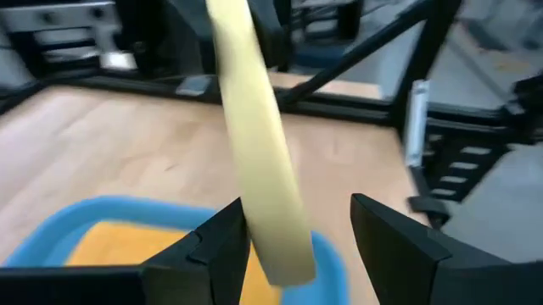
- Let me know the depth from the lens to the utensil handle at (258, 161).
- Along the camera's viewing axis, the utensil handle at (258, 161) is 87 mm out.
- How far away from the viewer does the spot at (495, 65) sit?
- Along the camera's viewing axis, the spot at (495, 65) is 3014 mm out.
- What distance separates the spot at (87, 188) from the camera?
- Measured from the camera, the spot at (87, 188) is 387 mm away.
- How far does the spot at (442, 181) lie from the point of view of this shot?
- In camera coordinates, the spot at (442, 181) has a depth of 617 mm.
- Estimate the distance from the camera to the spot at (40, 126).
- The camera sees the spot at (40, 126) at a depth of 478 mm.
